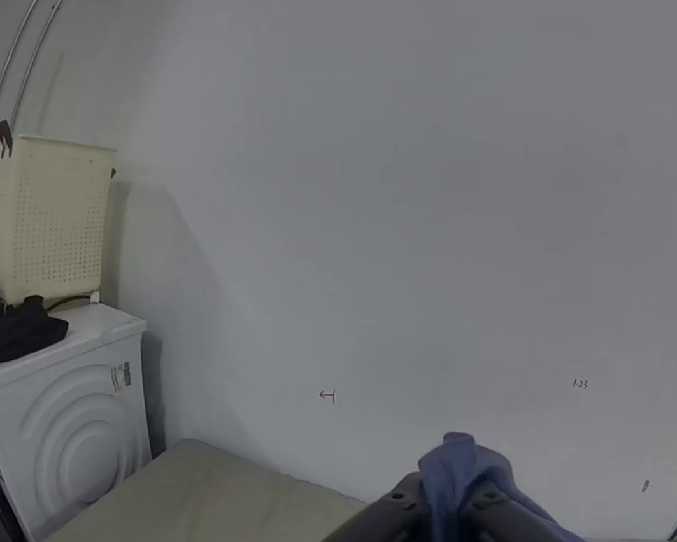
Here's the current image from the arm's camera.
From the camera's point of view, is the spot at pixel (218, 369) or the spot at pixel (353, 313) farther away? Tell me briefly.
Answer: The spot at pixel (218, 369) is more distant.
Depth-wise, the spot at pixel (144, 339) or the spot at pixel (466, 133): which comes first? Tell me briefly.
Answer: That would be the spot at pixel (466, 133).
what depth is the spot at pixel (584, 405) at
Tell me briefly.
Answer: It's about 71.4 centimeters away.
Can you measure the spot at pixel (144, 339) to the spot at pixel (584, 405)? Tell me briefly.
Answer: Estimated: 141.3 centimeters.
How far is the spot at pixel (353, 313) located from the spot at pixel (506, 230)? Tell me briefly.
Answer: About 43.0 centimeters, straight-line.
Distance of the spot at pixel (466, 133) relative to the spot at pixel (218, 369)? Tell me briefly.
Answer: 96.8 centimeters
